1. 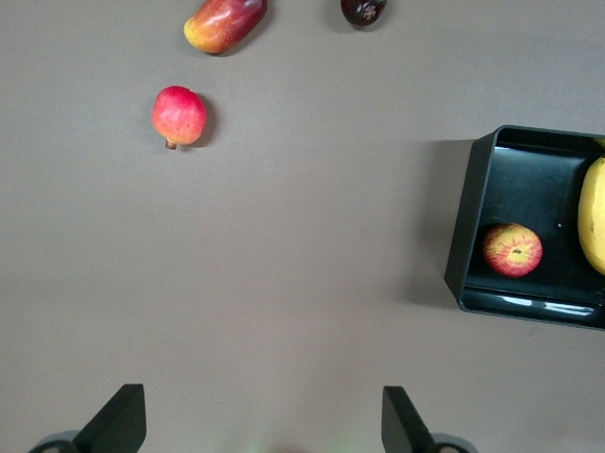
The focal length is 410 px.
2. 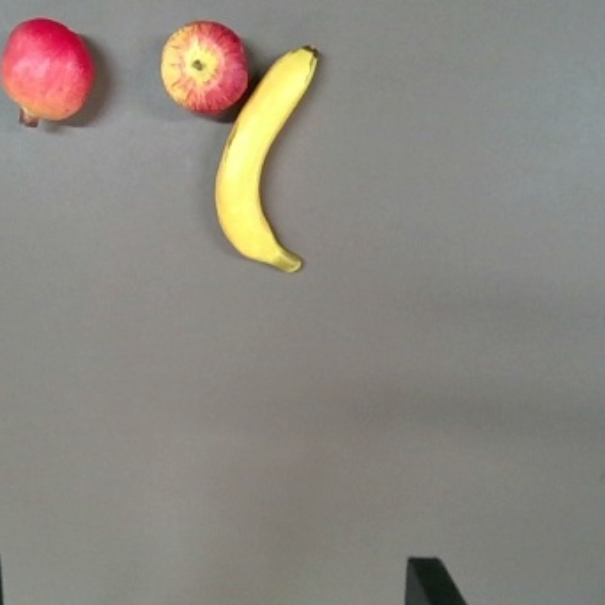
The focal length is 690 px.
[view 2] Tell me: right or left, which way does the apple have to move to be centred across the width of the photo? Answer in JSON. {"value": "right"}
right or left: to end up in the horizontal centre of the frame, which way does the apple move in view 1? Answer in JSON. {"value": "left"}
